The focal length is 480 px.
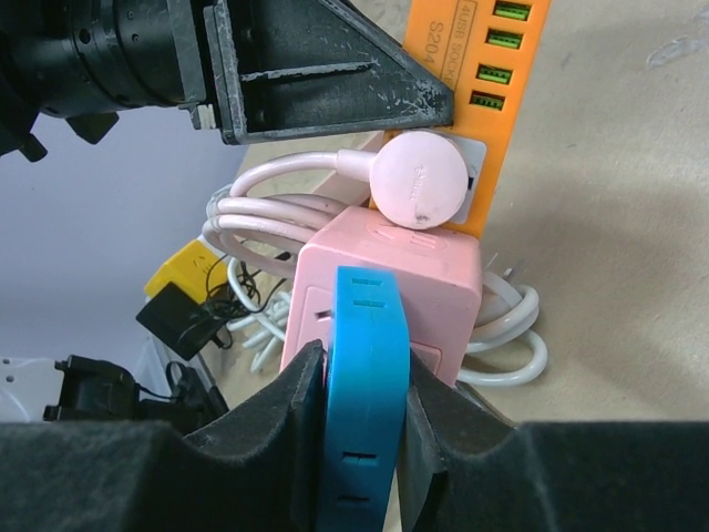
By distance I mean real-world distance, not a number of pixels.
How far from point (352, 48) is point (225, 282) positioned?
15.36 inches

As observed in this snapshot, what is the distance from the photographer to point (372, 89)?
18.0 centimetres

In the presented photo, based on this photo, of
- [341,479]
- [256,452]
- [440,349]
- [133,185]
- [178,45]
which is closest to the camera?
[256,452]

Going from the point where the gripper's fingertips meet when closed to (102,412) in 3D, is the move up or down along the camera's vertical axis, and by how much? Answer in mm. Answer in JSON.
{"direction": "down", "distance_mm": 97}

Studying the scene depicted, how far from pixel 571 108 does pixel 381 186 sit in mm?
168

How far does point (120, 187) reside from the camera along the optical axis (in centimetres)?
65.1

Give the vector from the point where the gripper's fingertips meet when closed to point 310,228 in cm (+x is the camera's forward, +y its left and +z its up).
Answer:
(4.9, 1.9, 4.3)

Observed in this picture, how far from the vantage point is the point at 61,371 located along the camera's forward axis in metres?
0.408

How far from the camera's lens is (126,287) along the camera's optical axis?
0.697 m

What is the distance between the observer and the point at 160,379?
653mm

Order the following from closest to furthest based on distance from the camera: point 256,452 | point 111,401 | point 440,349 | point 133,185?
1. point 256,452
2. point 440,349
3. point 111,401
4. point 133,185

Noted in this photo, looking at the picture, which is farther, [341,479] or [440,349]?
[440,349]

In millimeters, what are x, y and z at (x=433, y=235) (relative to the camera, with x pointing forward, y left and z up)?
(181, -30, 11)

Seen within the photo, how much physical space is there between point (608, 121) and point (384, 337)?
0.725 ft

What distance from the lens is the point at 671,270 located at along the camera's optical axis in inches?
8.19

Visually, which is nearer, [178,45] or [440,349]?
[440,349]

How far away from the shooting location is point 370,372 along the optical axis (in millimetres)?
100

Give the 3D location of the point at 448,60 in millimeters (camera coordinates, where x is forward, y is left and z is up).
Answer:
(177, -34, 75)

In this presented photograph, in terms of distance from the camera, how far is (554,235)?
260mm

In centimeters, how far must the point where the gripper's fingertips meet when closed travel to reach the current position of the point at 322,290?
2.4

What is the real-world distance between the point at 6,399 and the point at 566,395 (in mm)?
399

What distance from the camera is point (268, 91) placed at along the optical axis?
0.616 feet

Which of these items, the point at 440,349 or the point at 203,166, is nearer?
the point at 440,349

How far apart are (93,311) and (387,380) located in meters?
0.699

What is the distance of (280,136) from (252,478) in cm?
15.2

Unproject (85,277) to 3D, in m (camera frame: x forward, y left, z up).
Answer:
(0.667, 0.371, -0.016)

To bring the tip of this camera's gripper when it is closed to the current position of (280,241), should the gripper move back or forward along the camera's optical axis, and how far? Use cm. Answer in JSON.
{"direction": "forward", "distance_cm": 6.2}
